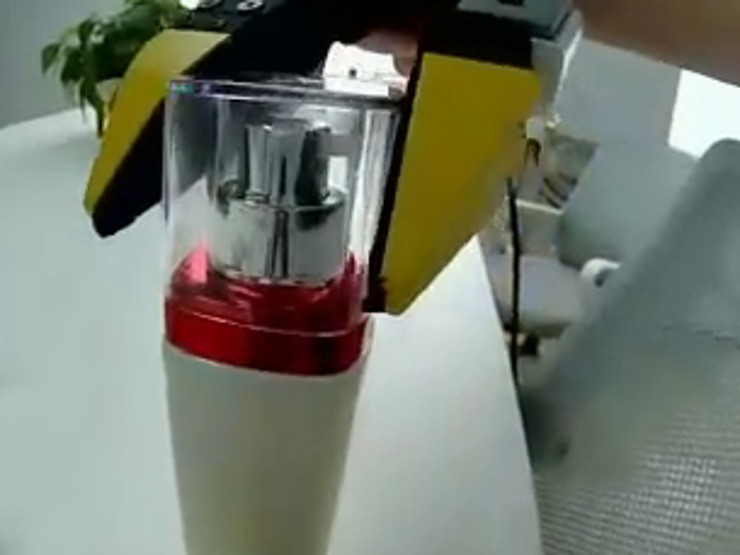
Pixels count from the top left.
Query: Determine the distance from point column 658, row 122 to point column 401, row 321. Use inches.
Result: Roughly 93.3 in.
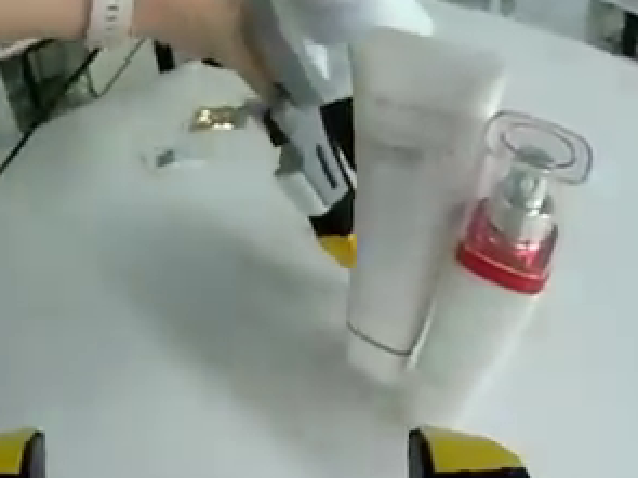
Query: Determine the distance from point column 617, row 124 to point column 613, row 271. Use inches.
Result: Roughly 13.4 in.
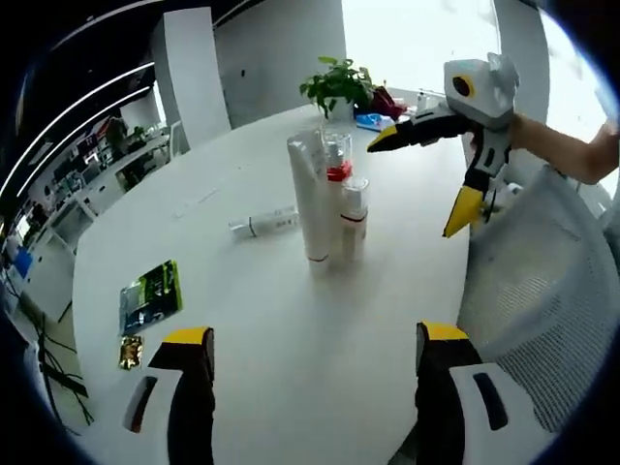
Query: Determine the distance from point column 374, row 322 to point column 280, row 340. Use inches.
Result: Roughly 4.4 in.
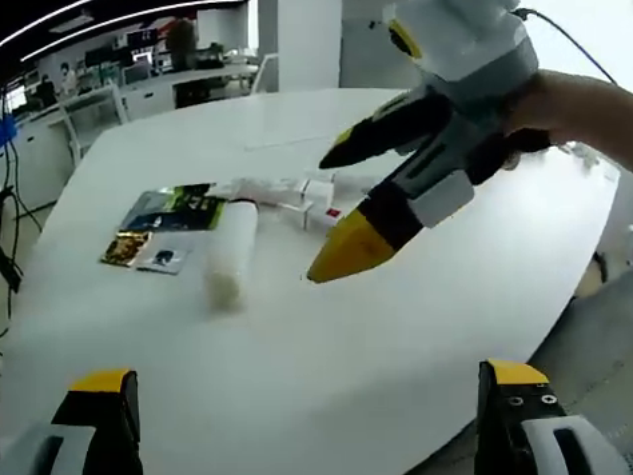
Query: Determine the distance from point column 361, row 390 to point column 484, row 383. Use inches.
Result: Roughly 5.1 in.
